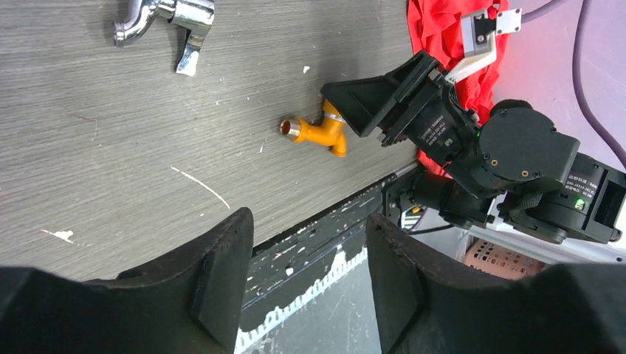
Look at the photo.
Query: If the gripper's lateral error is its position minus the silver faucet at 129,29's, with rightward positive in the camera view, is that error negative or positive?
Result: positive
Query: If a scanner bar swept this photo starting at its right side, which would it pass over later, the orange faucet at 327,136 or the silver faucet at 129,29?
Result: the silver faucet
